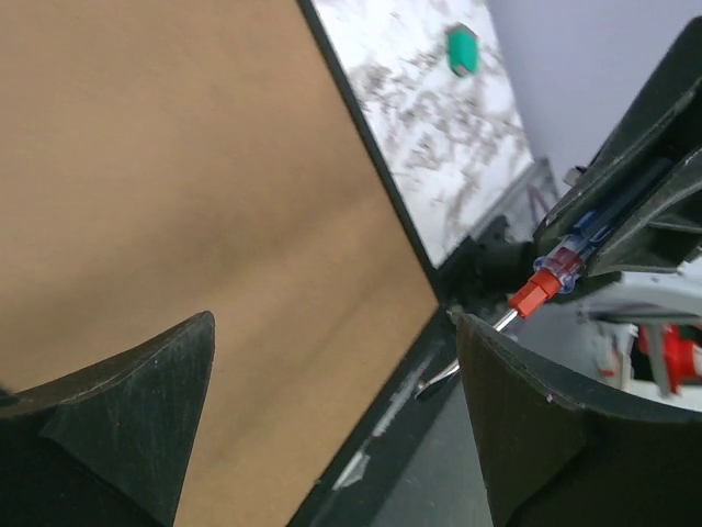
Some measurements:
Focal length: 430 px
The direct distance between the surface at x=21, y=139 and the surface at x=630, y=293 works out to 50 centimetres.
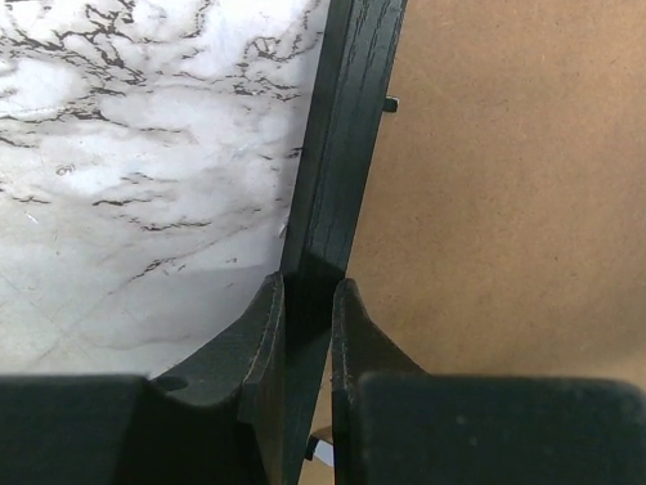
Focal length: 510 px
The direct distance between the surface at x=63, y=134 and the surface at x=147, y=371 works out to 7 centimetres.
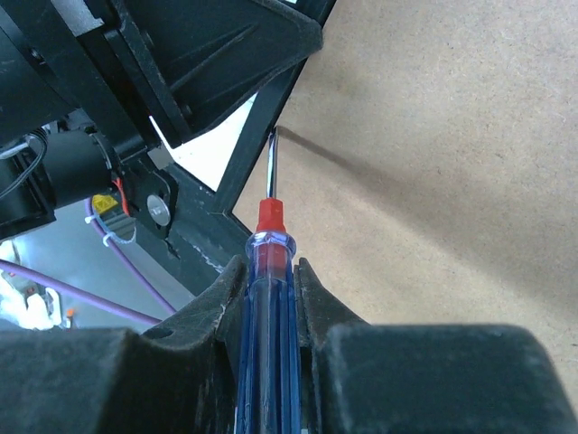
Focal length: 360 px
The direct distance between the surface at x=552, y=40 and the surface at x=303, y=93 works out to 11 centimetres.
